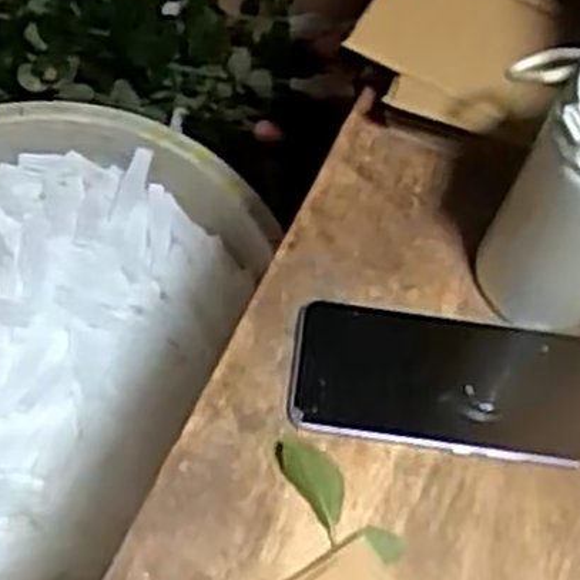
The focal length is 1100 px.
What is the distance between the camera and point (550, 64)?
1.696ft

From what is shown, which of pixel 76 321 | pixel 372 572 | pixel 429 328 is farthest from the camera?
pixel 76 321

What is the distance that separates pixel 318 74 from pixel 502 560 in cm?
87.1

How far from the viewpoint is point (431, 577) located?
55.8 cm

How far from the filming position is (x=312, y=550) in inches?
22.23

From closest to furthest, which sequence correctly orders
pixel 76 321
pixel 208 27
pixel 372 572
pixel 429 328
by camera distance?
pixel 372 572 → pixel 429 328 → pixel 76 321 → pixel 208 27

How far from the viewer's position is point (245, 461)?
576 mm

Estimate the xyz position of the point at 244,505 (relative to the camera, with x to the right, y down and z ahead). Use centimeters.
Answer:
(-2.4, 11.0, 57.1)

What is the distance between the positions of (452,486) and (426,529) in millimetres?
27

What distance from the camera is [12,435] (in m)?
1.076

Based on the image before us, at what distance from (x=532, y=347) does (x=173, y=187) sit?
0.625 m

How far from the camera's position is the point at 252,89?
1.360 meters

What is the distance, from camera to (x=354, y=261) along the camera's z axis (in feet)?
2.072

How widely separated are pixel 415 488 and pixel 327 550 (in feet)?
0.188

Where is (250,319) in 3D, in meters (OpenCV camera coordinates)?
(-0.022, 0.016, 0.606)

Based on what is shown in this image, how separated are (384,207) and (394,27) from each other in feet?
0.354

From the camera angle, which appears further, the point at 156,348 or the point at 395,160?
the point at 156,348

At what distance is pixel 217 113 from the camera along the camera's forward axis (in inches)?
54.72

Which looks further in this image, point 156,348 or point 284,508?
point 156,348

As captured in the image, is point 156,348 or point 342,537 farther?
point 156,348

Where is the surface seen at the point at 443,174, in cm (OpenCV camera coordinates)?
(9.0, -6.8, 65.0)

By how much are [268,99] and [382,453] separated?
2.770 feet

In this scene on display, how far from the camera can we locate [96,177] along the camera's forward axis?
3.791 feet
